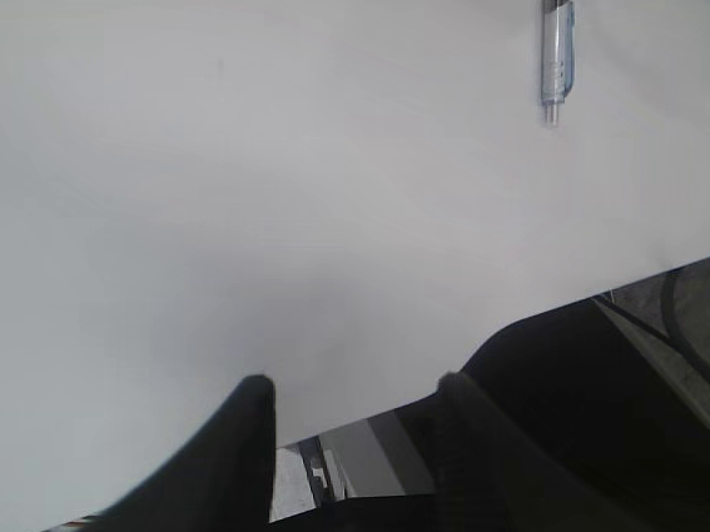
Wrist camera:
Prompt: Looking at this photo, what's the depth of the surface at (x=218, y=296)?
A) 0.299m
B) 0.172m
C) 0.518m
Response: A) 0.299m

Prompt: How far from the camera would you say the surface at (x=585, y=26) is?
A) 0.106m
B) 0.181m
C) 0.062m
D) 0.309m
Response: D) 0.309m

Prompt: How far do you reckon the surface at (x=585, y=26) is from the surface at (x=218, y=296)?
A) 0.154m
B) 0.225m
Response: B) 0.225m

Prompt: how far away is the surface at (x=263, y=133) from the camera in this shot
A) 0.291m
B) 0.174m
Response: A) 0.291m

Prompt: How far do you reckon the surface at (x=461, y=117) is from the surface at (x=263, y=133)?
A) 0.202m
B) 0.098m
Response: B) 0.098m

